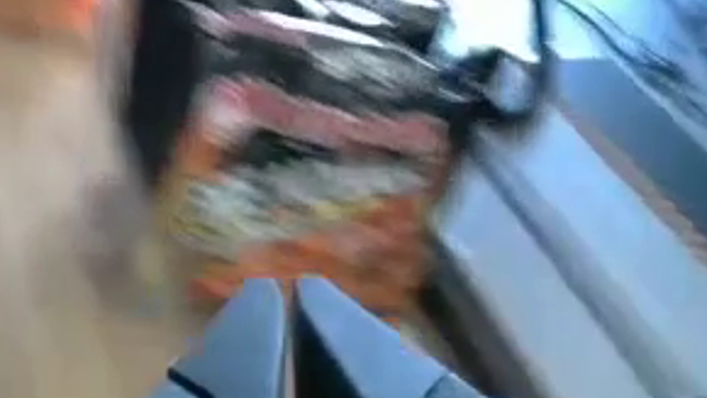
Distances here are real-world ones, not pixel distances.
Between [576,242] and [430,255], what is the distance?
1.814m

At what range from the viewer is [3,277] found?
0.292 meters

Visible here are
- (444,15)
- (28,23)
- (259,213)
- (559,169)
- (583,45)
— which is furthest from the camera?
(583,45)

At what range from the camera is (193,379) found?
2.84 inches

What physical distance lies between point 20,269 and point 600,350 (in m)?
1.732

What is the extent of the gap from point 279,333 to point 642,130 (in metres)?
2.863

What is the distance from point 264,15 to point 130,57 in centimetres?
5.2

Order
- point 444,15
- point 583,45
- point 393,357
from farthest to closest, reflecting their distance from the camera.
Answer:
point 583,45
point 444,15
point 393,357

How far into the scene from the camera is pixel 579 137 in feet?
8.305

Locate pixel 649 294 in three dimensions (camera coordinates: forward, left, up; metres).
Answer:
(2.110, -0.720, -0.234)

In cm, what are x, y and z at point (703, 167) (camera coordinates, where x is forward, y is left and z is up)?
(277.8, -111.8, 10.7)

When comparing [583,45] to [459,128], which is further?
[583,45]

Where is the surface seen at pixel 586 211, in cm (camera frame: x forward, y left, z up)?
(225.4, -61.2, -3.0)

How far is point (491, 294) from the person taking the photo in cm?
39.0

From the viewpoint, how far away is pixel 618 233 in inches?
88.32

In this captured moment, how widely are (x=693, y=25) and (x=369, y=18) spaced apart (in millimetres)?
3698

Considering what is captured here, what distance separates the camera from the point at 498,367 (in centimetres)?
36.3

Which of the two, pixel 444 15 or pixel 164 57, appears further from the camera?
pixel 444 15

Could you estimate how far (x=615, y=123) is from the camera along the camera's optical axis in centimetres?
271.8

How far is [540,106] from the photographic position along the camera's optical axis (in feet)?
8.403

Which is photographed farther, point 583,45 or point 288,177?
point 583,45

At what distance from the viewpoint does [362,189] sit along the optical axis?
1.076 feet

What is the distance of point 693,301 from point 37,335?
84.37 inches
